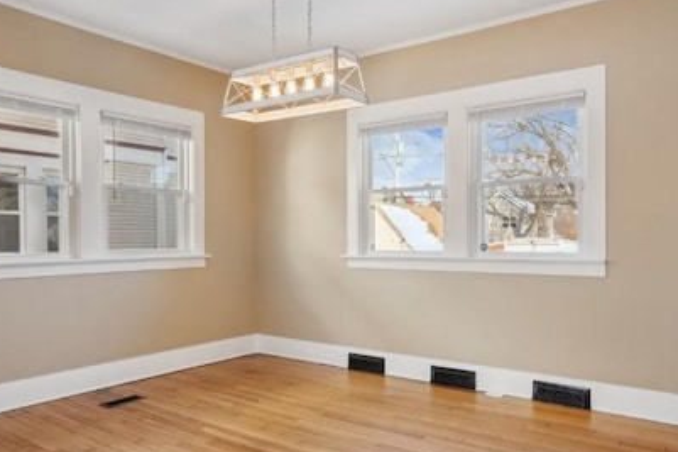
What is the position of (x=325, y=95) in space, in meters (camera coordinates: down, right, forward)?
(-0.71, -0.07, 3.02)

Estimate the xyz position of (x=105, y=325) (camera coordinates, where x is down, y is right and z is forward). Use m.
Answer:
(0.81, -1.89, 4.49)

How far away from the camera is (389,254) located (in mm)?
4883

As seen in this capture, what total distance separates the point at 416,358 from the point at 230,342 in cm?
195

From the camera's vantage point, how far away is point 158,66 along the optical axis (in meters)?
4.94

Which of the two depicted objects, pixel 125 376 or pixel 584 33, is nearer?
pixel 584 33

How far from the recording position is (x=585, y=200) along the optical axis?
12.7ft

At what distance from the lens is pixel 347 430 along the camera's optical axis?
3.45 meters

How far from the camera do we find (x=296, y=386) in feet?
14.6

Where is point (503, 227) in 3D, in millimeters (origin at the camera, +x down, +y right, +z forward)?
(16, 1302, 4315)

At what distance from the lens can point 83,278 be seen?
436 centimetres

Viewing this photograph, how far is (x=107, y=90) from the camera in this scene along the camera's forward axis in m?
4.54

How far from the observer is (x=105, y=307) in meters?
4.49

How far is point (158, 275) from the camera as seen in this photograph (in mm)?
4891

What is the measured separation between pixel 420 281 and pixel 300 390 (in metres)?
1.34

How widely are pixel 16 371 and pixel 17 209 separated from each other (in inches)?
45.9

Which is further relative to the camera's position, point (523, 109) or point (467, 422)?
point (523, 109)

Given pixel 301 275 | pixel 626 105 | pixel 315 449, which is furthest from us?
pixel 301 275

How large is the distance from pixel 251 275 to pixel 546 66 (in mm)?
3435

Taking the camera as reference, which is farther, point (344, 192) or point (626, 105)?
point (344, 192)

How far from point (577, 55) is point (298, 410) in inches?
127

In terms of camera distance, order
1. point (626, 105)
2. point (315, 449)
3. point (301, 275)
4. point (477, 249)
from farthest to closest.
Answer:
point (301, 275) → point (477, 249) → point (626, 105) → point (315, 449)

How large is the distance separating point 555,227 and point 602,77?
110 cm
